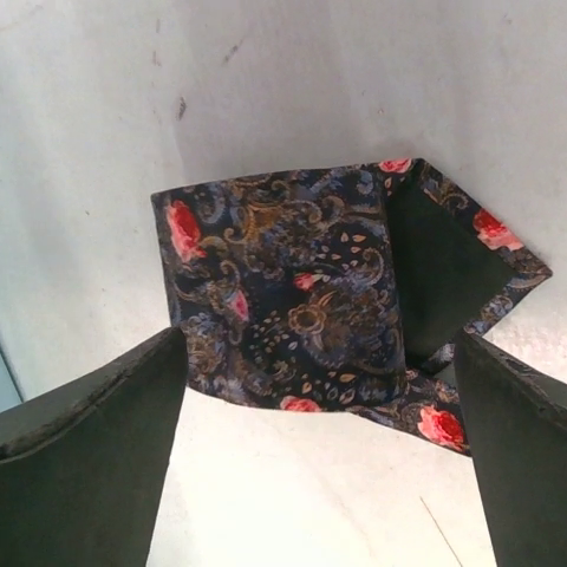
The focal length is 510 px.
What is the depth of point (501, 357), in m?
0.118
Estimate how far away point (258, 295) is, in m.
0.143
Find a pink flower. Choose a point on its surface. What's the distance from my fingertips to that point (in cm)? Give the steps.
Where the fingertips would meet: at (316, 345), depth ≈ 14.9 cm
Pink flower: at (496, 235), depth ≈ 16.5 cm
Forward = object depth - fingertip depth = 16.5 - 14.9 = 1.6 cm
Right of the fingertips ≈ 5.8 cm
Down from the fingertips ≈ -3.4 cm
Straight-line distance = sqrt(forward^2 + right^2 + down^2) = sqrt(1.6^2 + 5.8^2 + (-3.4)^2) = 6.9 cm
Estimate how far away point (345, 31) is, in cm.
16.7
